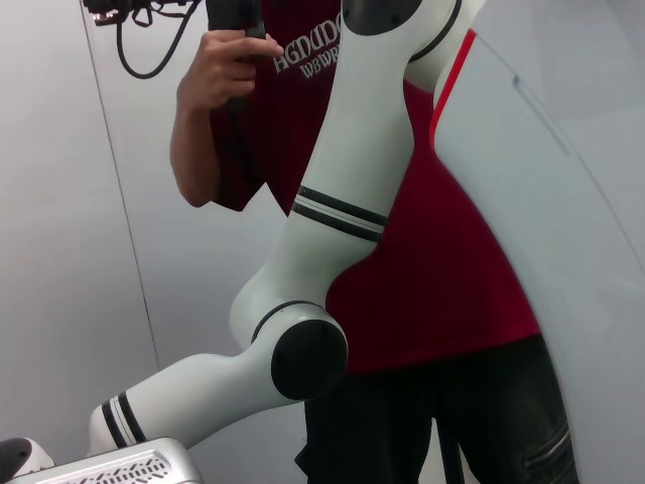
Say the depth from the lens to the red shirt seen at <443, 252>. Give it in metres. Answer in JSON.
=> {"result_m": 0.84}
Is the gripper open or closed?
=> Can't tell; its jaws aren't clearly visible
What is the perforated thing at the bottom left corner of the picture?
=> A pale casing with slotted holes
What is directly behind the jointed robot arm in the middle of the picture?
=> A standing person
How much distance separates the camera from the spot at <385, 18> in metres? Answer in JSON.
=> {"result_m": 0.44}
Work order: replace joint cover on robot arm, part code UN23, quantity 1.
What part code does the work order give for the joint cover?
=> The part code for the joint cover is UN23.
